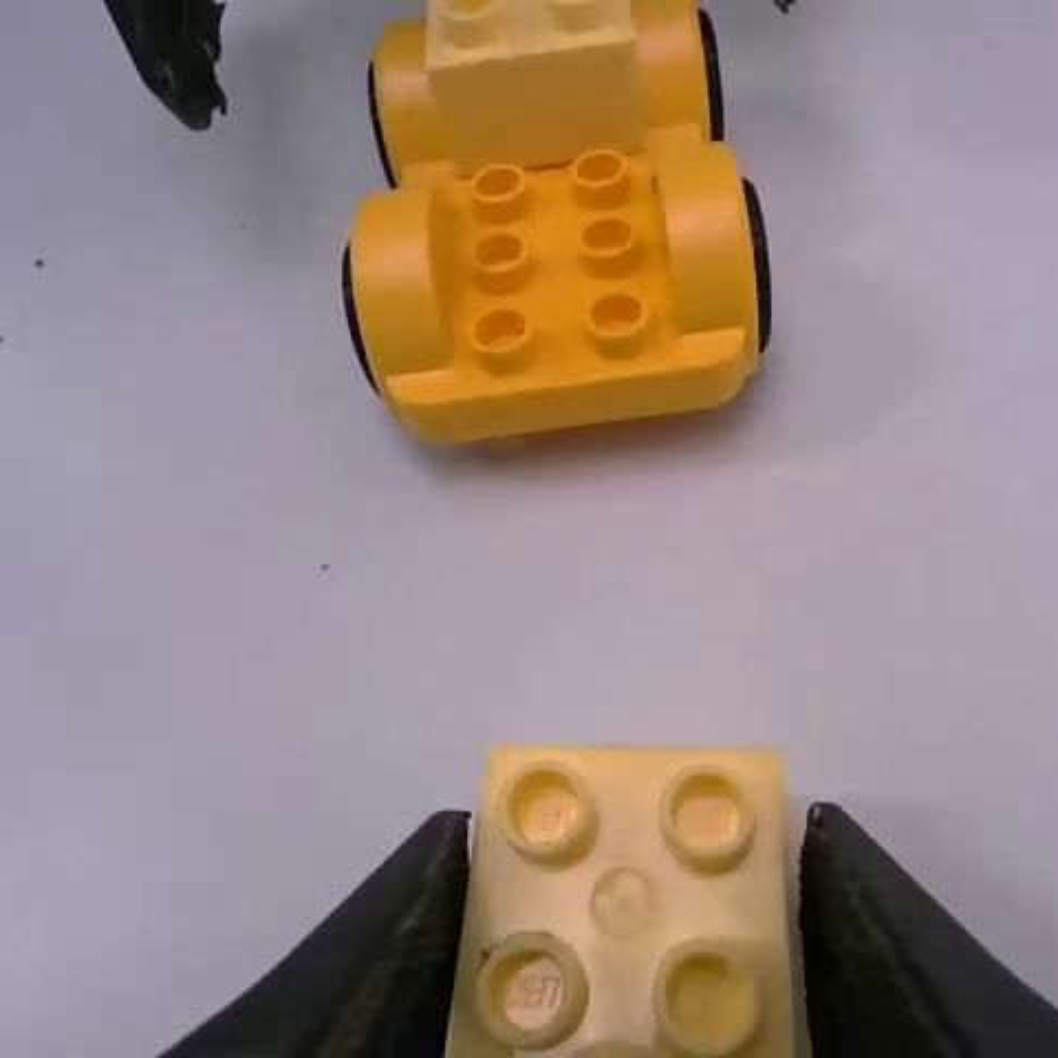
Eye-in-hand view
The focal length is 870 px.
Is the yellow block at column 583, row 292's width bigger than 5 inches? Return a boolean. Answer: false
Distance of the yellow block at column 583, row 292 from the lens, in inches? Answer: 5 inches
